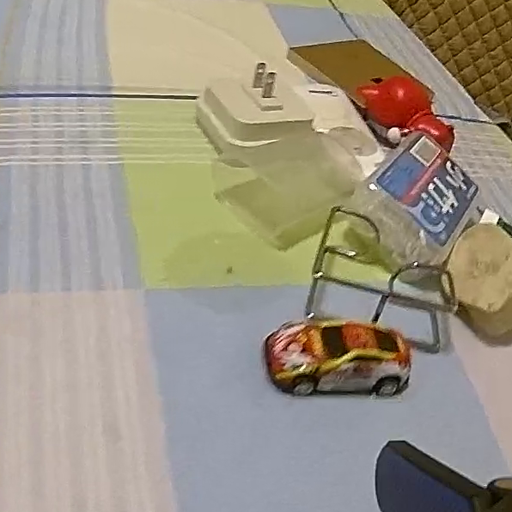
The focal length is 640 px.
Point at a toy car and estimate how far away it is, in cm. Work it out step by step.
Pixel: (317, 355)
Edges: (337, 319), (337, 391)
Apparent span = 391 - 319 = 72 px
Physical span: about 3.0 cm
Depth = focal length * physical span / apparent span = 640 * 3.0 / 72 = 26.7 cm
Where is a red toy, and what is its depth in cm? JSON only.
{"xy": [393, 103], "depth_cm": 39.0}
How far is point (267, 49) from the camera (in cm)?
47.9
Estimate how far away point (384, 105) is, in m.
0.392
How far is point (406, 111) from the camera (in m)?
0.388
